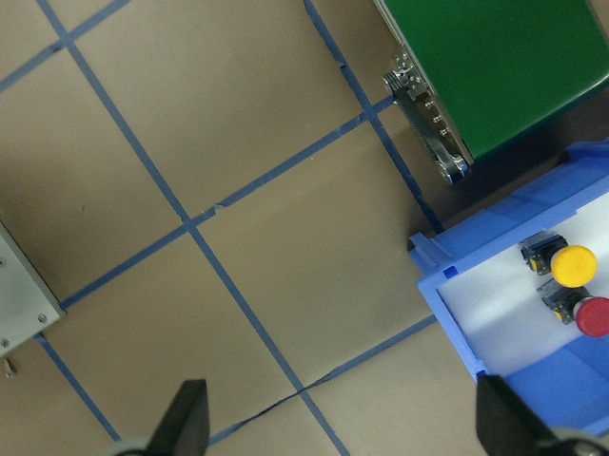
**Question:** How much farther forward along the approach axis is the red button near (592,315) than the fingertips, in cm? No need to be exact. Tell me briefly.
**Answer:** 23 centimetres forward.

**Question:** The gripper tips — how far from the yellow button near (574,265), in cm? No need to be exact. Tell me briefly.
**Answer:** Looks like 32 centimetres.

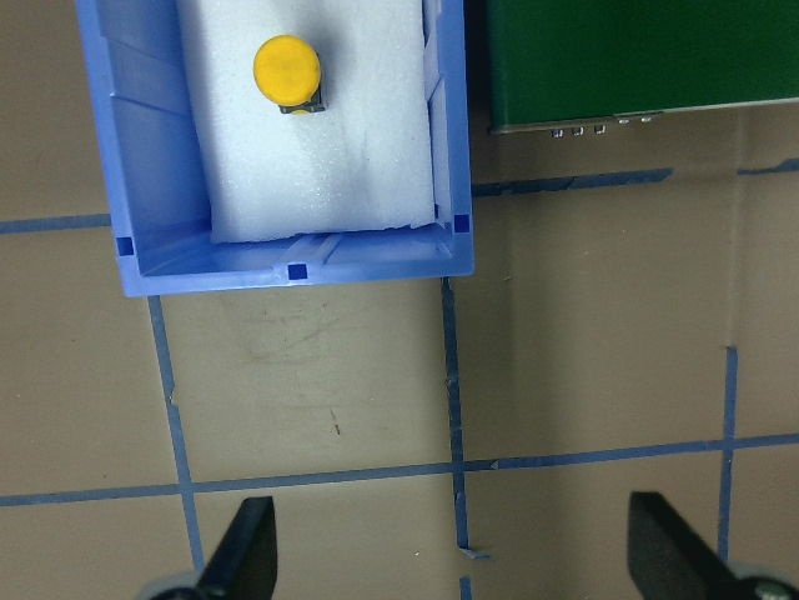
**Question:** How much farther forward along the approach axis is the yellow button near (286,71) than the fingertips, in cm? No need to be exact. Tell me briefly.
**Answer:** 19 centimetres forward.

